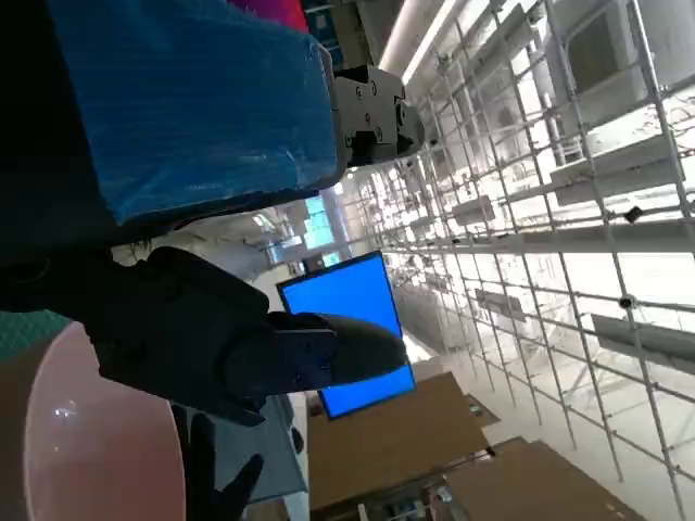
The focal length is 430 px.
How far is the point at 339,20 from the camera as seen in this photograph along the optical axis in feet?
18.217

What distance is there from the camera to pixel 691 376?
2.863m
